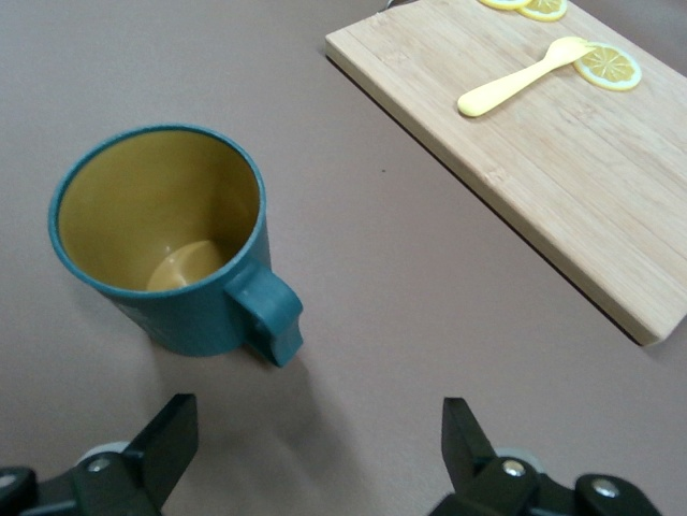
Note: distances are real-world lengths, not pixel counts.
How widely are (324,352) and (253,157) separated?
152 mm

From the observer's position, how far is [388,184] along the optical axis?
0.300 metres

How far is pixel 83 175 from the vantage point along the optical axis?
170 mm

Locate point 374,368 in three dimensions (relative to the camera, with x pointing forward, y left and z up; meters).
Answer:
(0.239, -0.016, -0.061)

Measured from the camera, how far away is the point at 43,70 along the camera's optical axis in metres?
0.323

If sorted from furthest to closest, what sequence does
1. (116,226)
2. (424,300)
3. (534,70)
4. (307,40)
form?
(307,40)
(534,70)
(424,300)
(116,226)

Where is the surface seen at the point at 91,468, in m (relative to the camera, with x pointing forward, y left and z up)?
(0.102, 0.063, -0.051)

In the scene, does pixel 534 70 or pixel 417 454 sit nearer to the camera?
pixel 417 454

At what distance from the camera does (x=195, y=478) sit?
0.676 feet

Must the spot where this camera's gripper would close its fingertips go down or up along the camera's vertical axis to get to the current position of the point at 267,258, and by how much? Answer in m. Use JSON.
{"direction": "up", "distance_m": 0.064}

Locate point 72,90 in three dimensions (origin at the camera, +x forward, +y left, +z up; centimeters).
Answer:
(31.6, 21.0, 13.1)

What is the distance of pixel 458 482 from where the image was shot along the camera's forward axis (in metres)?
0.126

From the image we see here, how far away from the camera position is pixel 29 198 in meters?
0.270

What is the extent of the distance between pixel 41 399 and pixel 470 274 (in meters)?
0.256

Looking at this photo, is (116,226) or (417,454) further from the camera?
(417,454)

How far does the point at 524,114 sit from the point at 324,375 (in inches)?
9.84

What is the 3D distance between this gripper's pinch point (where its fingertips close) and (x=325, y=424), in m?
0.064

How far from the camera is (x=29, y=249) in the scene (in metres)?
0.254

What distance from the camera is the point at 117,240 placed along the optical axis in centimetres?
20.3

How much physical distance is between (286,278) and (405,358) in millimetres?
87

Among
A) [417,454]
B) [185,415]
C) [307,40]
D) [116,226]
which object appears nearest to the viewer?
[185,415]

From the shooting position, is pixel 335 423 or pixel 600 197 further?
pixel 600 197

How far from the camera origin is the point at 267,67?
34.7 centimetres

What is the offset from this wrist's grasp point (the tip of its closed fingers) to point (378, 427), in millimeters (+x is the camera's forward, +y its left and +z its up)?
(60, -27, -27)

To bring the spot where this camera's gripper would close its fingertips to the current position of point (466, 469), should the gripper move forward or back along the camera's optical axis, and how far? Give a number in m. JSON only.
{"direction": "back", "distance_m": 0.045}

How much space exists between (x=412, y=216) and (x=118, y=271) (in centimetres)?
18.3

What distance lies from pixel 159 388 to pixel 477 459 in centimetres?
17.6
